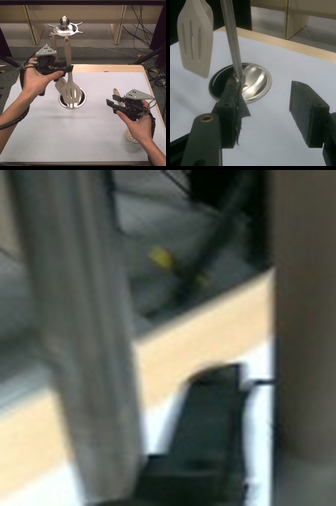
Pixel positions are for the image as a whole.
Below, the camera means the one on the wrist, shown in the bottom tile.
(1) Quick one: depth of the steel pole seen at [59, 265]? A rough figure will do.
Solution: 12 cm
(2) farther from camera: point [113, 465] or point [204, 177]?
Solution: Point [204, 177]
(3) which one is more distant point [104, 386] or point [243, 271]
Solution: Point [243, 271]
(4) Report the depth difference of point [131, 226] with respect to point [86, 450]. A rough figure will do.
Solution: 172 cm
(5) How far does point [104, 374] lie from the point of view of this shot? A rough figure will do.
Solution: 14 cm
